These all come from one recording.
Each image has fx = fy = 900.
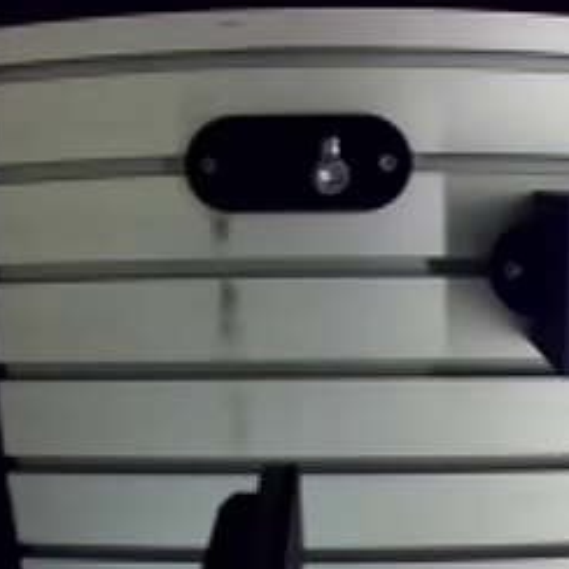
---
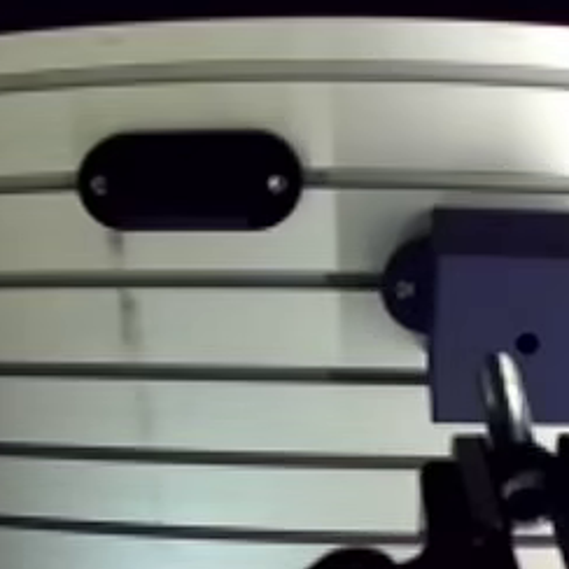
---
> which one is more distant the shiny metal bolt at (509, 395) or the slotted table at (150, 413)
The slotted table
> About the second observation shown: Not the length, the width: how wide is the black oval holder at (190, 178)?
4.5 cm
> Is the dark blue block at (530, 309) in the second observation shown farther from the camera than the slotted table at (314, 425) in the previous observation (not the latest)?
No
